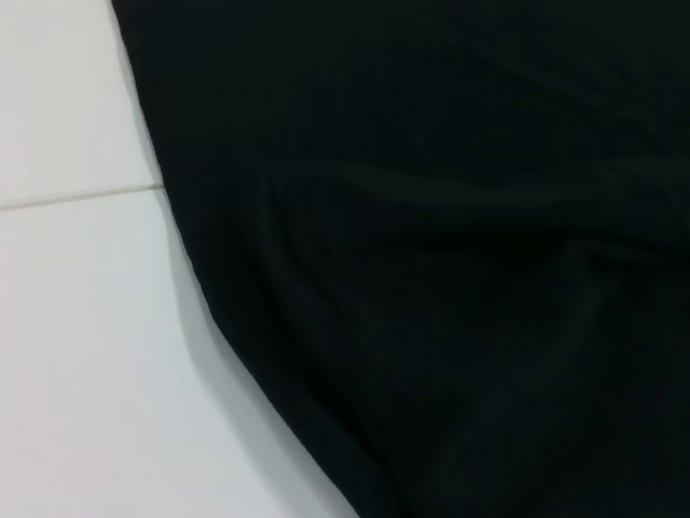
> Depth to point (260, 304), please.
I'd estimate 26.4 centimeters.
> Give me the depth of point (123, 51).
Maybe 36.3 centimeters.
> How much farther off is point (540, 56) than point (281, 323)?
By about 14.3 centimeters.
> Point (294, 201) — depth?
It's about 29.5 centimeters away.
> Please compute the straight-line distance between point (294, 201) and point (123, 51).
About 14.8 centimeters.
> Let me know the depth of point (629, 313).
That's 28.8 centimeters.
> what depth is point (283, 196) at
29.6 centimeters or so.
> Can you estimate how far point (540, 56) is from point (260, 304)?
25.3 centimeters or so.
